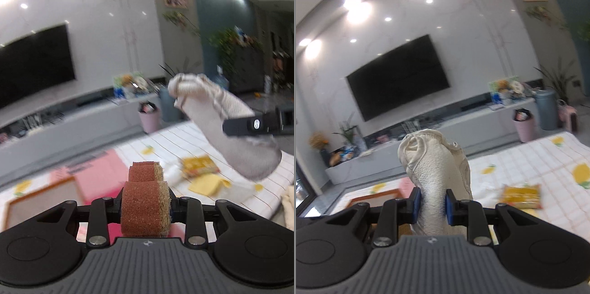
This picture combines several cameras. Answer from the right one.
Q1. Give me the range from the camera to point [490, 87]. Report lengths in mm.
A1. 1833 mm.

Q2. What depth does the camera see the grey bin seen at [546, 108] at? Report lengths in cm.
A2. 143.2 cm.

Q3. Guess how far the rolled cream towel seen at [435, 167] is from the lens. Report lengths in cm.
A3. 14.0 cm.

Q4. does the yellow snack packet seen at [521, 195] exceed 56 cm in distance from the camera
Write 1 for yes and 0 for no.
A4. 0

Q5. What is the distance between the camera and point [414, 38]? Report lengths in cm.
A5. 167.1 cm.

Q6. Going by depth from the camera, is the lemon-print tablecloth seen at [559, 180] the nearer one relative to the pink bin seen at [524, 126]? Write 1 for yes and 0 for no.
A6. 1

